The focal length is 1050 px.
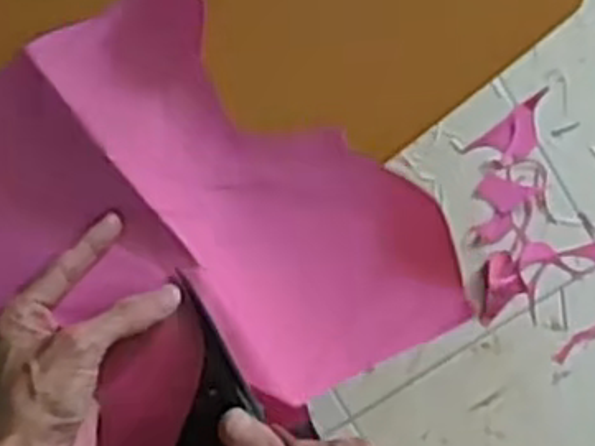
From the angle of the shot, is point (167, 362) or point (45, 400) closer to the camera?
point (45, 400)

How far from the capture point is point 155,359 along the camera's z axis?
594mm

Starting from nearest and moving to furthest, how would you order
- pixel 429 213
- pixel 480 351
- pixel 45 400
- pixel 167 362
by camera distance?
pixel 45 400
pixel 167 362
pixel 429 213
pixel 480 351

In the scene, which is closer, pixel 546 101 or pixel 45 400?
pixel 45 400

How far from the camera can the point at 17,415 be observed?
525mm

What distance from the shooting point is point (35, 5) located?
658mm

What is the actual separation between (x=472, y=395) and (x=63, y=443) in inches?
38.94

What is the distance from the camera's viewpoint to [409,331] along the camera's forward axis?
26.31 inches

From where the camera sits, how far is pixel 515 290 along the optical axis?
144.9 centimetres

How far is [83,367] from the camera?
539 mm

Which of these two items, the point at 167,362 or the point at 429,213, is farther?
the point at 429,213

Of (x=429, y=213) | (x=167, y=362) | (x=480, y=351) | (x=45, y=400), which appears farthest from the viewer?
(x=480, y=351)

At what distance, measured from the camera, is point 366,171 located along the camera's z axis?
0.670 metres

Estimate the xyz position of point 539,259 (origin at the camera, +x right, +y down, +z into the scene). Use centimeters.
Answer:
(32.4, 4.9, 145.1)

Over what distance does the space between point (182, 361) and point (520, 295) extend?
923 mm

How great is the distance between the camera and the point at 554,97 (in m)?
1.457

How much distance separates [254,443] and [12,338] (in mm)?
150

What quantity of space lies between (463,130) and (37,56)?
2.968 ft

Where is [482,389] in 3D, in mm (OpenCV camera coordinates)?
(248, 225, 1449)

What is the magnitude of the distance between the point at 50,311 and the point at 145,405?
0.250 feet

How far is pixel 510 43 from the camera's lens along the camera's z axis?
69.1 cm

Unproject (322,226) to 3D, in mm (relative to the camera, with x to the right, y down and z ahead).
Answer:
(15, 2, 664)

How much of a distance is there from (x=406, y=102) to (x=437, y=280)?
0.383 feet
